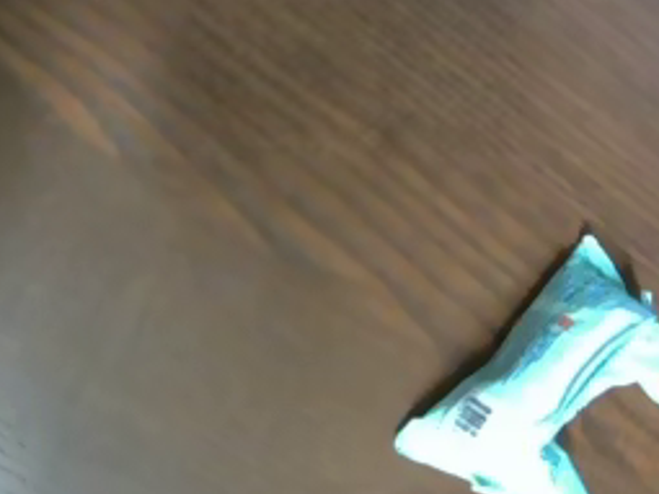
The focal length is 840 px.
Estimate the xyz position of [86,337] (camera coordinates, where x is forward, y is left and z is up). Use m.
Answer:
(0.335, 0.100, -0.037)

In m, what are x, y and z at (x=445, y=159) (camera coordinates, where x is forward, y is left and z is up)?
(0.388, -0.049, 0.038)

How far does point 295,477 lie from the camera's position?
36.0 centimetres

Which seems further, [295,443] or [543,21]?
[543,21]

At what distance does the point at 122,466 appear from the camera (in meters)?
0.337

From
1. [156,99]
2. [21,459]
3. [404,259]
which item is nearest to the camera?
[21,459]

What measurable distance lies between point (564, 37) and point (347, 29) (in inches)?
4.08

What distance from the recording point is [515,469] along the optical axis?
13.91 inches

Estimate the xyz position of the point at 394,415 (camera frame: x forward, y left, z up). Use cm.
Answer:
(37.6, -2.7, -7.4)

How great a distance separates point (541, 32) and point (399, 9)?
69 millimetres

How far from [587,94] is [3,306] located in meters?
0.278

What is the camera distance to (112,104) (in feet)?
1.124

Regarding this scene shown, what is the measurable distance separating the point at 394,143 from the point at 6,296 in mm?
179

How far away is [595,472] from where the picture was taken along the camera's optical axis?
15.94 inches

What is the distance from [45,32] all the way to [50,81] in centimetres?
2.0

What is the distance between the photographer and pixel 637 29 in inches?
16.57

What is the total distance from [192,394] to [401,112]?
15.3 centimetres

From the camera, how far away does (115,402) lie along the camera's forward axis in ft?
1.107

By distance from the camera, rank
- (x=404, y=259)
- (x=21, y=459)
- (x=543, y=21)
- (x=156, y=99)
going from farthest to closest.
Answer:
1. (x=543, y=21)
2. (x=404, y=259)
3. (x=156, y=99)
4. (x=21, y=459)

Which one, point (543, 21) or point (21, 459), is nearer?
point (21, 459)

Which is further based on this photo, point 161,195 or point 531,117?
point 531,117

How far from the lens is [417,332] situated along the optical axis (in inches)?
14.98

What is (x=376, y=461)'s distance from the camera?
372 mm
